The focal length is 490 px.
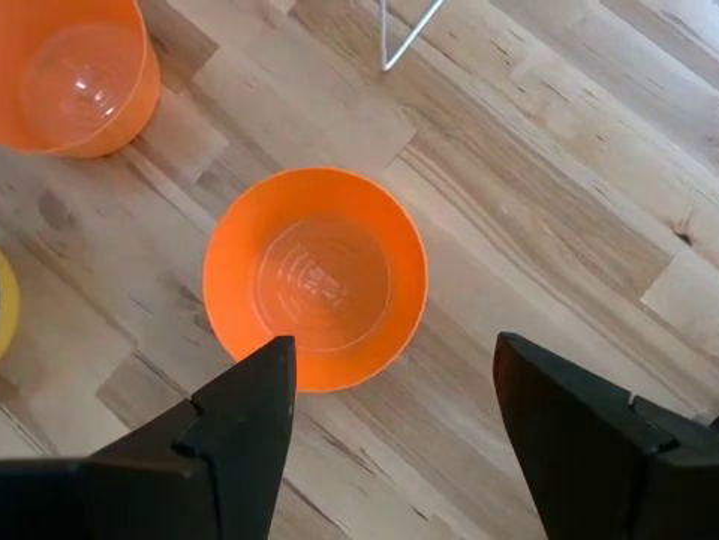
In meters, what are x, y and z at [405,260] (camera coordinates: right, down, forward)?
(0.026, -0.006, 0.281)

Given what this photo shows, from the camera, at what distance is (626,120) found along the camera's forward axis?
305 millimetres

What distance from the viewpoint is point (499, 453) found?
0.29 meters

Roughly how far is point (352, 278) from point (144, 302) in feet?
0.44

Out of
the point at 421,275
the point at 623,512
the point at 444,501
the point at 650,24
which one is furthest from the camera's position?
the point at 650,24

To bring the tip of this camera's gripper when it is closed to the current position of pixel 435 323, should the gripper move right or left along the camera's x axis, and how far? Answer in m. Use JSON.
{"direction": "right", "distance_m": 0.036}

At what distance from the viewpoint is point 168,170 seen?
316 mm

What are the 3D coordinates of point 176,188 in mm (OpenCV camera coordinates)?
(-120, -53, 315)

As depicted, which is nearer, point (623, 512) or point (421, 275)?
point (623, 512)

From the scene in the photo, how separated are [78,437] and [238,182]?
19.0 centimetres

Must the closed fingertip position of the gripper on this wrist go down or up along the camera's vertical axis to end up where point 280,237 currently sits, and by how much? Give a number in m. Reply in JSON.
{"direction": "up", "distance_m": 0.039}

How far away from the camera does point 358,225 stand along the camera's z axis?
0.974 feet

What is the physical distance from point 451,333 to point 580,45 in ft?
0.66

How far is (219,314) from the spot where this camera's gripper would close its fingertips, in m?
0.18

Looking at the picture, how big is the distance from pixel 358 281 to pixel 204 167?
0.412 ft

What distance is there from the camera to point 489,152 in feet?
1.01

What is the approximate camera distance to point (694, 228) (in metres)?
0.30

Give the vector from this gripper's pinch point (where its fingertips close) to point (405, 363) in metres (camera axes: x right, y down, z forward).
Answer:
(0.018, 0.038, 0.188)

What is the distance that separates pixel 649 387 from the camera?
28.9 centimetres

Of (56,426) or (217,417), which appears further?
(56,426)

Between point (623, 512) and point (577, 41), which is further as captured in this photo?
point (577, 41)

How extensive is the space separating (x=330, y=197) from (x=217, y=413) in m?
0.22

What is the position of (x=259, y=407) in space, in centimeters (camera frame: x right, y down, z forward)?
(-1.6, 2.1, 7.6)

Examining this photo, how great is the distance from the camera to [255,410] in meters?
0.07

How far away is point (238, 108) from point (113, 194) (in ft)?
0.33

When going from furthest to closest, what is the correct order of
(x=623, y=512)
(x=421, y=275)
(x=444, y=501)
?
(x=444, y=501), (x=421, y=275), (x=623, y=512)

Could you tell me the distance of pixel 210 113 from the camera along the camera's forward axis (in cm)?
31.9
